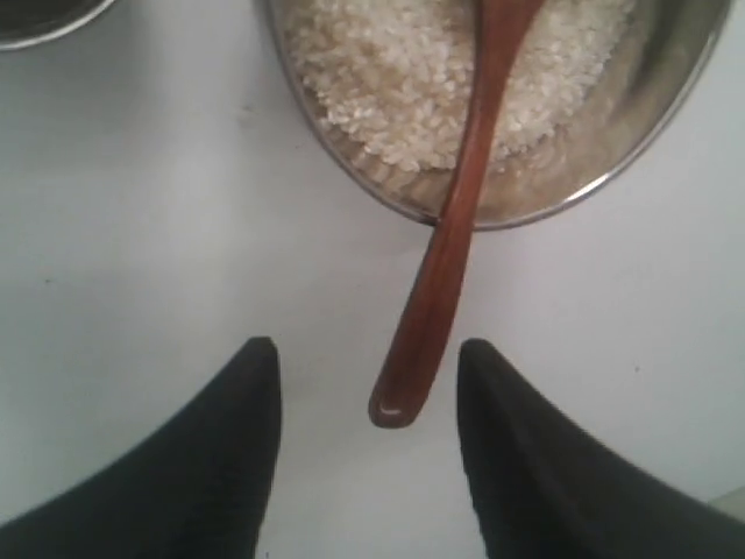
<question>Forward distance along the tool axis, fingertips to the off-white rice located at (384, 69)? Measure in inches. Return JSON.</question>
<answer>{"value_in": 2.3}</answer>
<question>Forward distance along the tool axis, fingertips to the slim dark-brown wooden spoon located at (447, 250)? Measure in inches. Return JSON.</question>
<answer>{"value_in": 1.6}</answer>
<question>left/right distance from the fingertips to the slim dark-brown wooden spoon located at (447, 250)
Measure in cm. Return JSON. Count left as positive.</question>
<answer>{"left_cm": -2.1}</answer>
